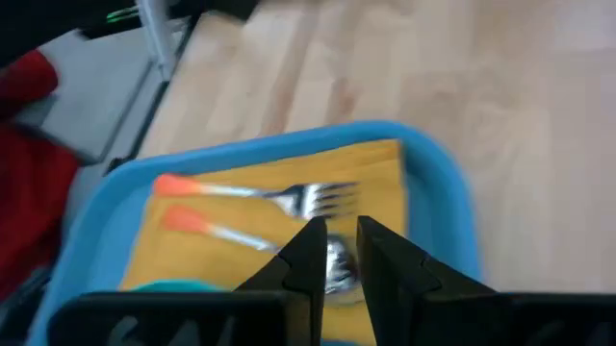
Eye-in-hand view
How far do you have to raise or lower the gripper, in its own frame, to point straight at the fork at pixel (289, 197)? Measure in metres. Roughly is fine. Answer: The up/down move of the end effector in its own frame that lines it up with the fork at pixel (289, 197) is 0.04 m down.
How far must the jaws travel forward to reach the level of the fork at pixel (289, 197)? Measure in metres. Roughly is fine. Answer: Measured along the approach axis, the fingertips are short of the fork at pixel (289, 197) by 0.11 m.
